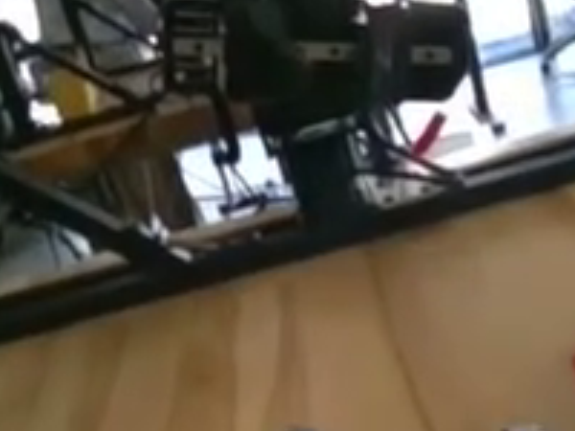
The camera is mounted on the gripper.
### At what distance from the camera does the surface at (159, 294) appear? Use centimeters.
The depth is 77.5 cm.

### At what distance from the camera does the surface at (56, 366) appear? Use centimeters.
The depth is 69.0 cm.

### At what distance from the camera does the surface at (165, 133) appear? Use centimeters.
The depth is 176.1 cm.

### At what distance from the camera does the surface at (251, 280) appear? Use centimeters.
The depth is 75.2 cm.

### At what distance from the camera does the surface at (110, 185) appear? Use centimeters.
The depth is 181.3 cm.

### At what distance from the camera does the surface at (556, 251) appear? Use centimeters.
The depth is 62.1 cm.

